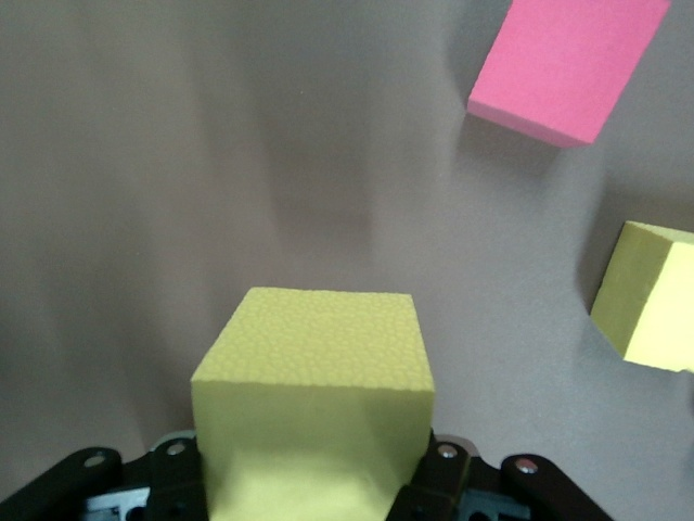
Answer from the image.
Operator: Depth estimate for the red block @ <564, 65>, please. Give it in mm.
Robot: 180mm
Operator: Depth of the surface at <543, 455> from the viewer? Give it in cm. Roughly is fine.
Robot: 29cm
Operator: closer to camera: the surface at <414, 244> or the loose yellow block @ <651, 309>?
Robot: the loose yellow block @ <651, 309>
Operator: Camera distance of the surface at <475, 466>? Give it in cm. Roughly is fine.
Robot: 11cm
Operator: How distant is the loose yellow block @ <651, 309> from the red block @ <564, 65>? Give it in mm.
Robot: 121mm
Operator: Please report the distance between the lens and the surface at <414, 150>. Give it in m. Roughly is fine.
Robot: 0.26m
